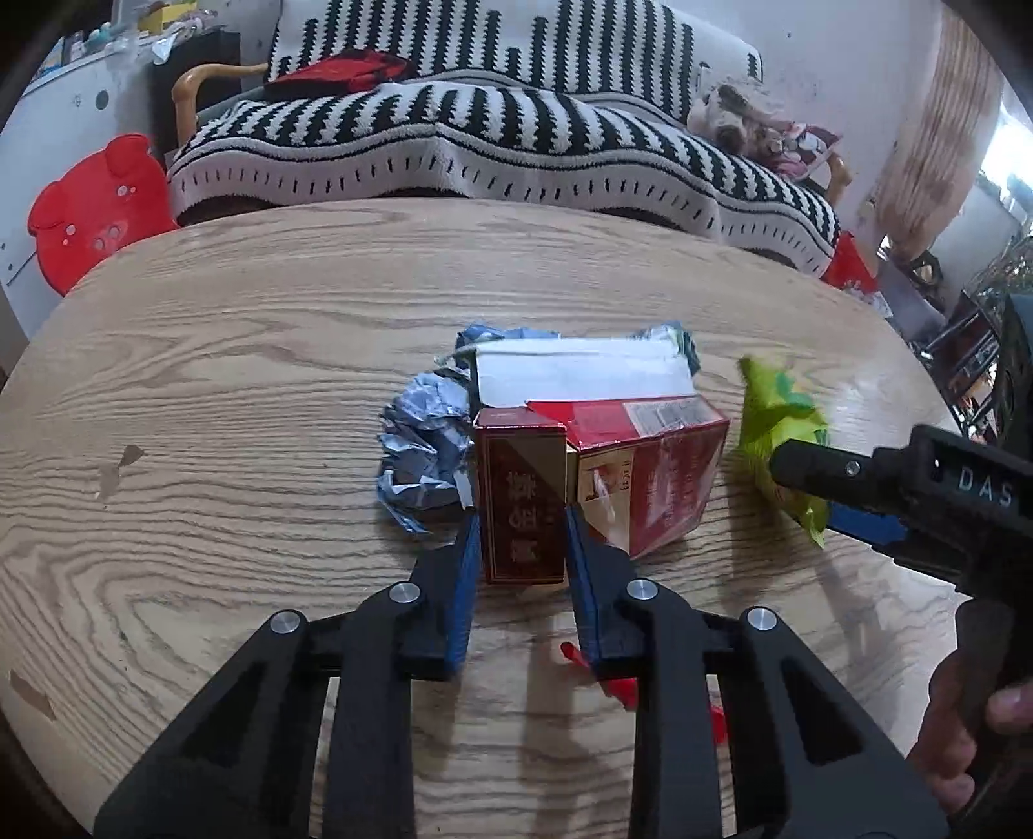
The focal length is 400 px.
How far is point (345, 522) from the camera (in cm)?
14.6
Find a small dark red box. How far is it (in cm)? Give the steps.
Location: (521, 501)
Endpoints: (478, 499), (571, 493)
Span in pixels = sqrt((571 - 478)^2 + (499 - 493)^2) = 93 px
Real span: about 2.8 cm
Distance = focal length * real span / span in pixels = 400 * 2.8 / 93 = 12.0 cm
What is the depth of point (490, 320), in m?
0.230
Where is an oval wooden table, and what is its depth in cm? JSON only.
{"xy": [226, 388], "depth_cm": 17.3}
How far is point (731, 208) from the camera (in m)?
0.678
